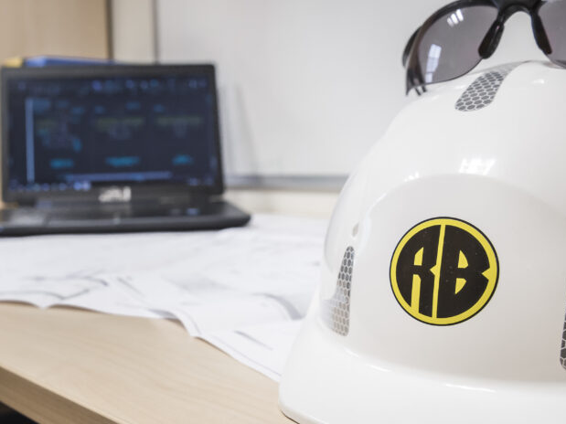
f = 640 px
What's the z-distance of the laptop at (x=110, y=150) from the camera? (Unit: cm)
Roughly 114.6 cm from the viewpoint.
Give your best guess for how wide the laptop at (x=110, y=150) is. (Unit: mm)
It's about 392 mm across.
